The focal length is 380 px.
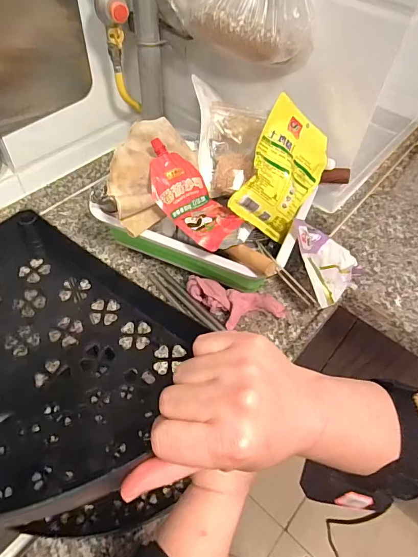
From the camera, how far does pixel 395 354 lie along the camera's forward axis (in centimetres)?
85.6

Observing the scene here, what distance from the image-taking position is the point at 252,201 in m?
0.624

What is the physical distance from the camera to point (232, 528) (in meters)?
0.285

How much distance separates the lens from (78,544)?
0.471 metres

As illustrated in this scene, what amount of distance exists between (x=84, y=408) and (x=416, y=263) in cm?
75.7

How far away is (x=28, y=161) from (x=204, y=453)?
0.729 meters

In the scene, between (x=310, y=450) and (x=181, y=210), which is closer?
(x=310, y=450)

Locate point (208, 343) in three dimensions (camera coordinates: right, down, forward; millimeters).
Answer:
(0, 41, 237)

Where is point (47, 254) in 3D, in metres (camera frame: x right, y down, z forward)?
(-0.161, -0.024, 0.381)

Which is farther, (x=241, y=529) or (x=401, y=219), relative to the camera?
(x=241, y=529)

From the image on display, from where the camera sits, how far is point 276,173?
63.4 centimetres

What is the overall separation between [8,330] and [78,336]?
0.061 metres

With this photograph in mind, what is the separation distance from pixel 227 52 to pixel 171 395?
0.582m

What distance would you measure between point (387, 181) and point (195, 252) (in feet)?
2.060

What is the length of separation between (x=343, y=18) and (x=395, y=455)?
645 millimetres

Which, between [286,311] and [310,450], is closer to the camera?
[310,450]

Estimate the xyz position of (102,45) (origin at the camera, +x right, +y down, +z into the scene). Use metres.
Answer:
(-0.203, -0.447, 0.731)

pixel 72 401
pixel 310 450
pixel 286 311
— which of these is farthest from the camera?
pixel 286 311

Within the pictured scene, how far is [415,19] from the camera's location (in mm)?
531

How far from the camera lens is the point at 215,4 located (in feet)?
1.804

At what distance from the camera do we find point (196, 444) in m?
0.200

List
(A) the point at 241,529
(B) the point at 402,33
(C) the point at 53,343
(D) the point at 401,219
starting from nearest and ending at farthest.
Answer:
1. (C) the point at 53,343
2. (B) the point at 402,33
3. (D) the point at 401,219
4. (A) the point at 241,529

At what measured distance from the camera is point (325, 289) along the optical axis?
63.4 centimetres
